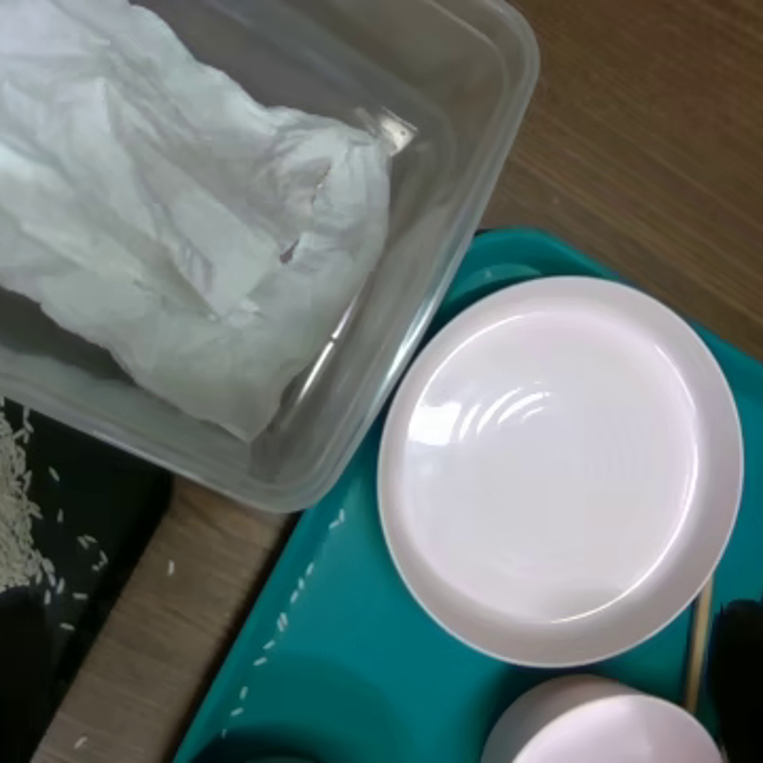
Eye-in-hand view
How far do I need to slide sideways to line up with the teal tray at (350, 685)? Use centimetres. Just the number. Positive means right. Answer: -1.6
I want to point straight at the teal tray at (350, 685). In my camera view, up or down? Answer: down
